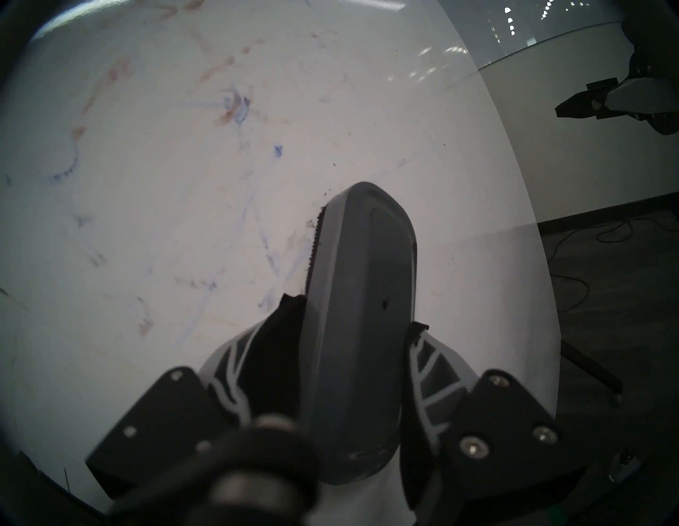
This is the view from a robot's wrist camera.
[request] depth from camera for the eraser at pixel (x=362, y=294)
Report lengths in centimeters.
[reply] About 11.2 centimeters.
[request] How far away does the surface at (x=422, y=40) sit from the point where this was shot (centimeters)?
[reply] About 30.2 centimeters.
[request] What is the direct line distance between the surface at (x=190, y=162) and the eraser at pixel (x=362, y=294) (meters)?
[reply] About 0.088 meters.
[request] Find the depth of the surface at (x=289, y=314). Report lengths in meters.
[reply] About 0.105 meters.
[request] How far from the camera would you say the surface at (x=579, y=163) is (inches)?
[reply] About 55.2 inches.
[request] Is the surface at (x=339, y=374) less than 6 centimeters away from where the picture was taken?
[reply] No.
